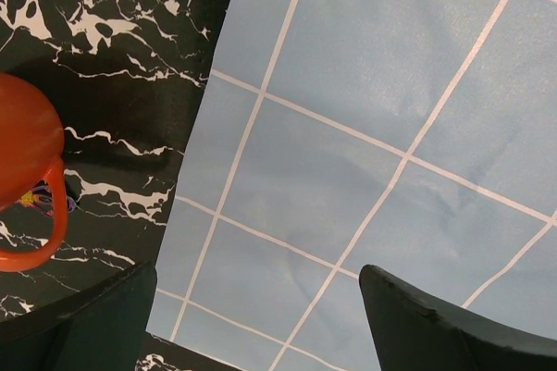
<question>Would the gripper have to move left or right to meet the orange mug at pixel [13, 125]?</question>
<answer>Left, that's it.</answer>
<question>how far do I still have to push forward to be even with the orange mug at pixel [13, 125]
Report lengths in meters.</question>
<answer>The orange mug at pixel [13, 125]: 0.077 m.</answer>
